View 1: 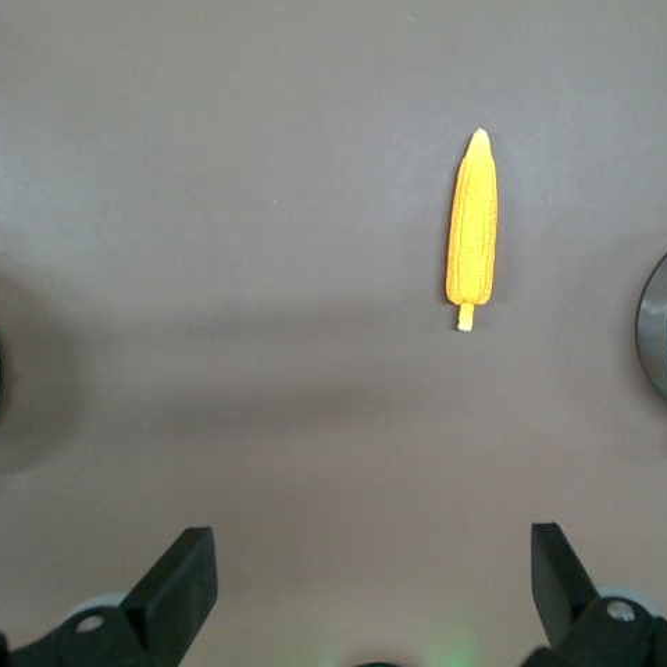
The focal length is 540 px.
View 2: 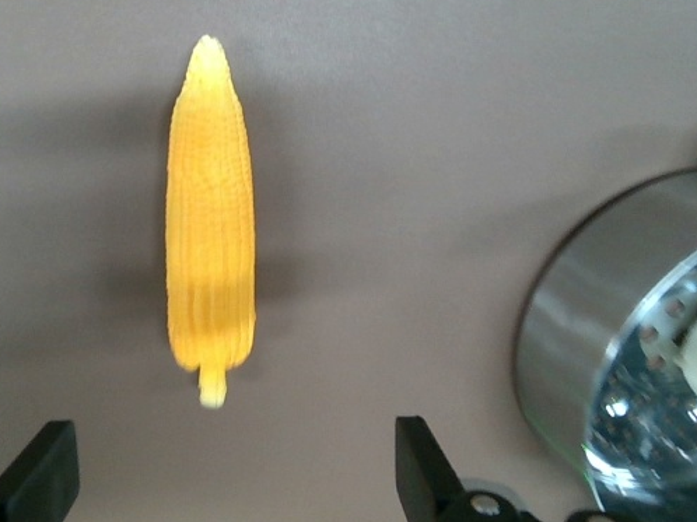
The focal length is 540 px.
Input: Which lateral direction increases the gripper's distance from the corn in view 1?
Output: Left
